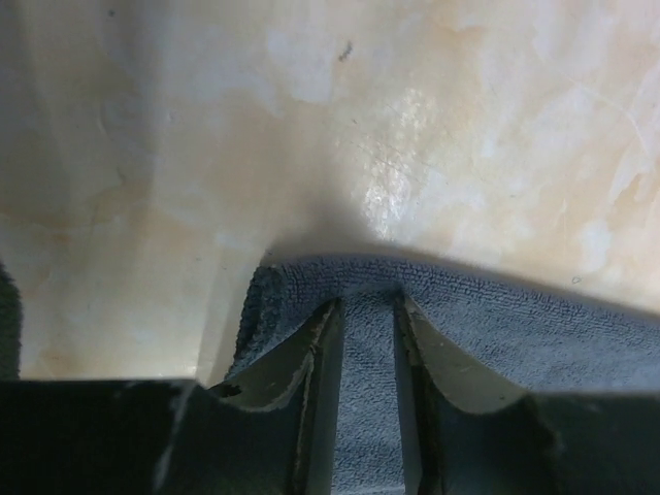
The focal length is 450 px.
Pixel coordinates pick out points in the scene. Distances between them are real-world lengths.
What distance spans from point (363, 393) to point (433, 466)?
0.103 m

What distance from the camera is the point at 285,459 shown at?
0.193 feet

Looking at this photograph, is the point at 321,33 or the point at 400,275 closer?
the point at 321,33

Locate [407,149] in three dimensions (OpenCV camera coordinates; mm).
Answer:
(23, -29, 128)

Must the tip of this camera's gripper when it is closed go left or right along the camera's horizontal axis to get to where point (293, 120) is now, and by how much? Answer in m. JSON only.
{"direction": "left", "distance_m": 0.022}

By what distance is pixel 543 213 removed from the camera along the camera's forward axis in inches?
5.87

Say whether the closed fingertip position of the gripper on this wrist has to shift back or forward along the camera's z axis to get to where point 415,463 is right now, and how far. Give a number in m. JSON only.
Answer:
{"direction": "back", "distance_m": 0.053}

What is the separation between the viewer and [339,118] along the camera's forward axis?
0.397ft

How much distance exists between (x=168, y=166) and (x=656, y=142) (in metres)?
0.156

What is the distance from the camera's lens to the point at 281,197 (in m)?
0.129

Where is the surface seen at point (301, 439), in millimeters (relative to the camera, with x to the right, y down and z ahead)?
(-4, 30, 71)

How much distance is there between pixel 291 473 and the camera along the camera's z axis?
2.51 inches

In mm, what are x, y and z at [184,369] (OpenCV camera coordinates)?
(-48, 41, 153)

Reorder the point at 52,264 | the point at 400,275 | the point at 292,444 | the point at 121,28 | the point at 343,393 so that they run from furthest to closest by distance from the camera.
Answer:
1. the point at 343,393
2. the point at 400,275
3. the point at 52,264
4. the point at 121,28
5. the point at 292,444

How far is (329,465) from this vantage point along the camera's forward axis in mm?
117

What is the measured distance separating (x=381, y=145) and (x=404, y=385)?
0.067m

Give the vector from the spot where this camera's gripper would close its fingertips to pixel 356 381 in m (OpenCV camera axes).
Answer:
(-0.002, 0.032, 0.020)

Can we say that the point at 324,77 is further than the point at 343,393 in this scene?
No

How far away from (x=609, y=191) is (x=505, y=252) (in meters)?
0.042

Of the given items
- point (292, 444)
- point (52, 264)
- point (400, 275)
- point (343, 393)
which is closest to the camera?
point (292, 444)

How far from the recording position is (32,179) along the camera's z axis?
0.116 m

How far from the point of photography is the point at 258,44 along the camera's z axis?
10.9cm

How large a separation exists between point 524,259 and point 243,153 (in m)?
0.105

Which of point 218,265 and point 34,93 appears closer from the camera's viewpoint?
point 34,93

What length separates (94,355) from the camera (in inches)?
5.72

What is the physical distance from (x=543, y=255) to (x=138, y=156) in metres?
0.136

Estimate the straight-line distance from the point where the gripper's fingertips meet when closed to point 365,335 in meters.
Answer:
0.016
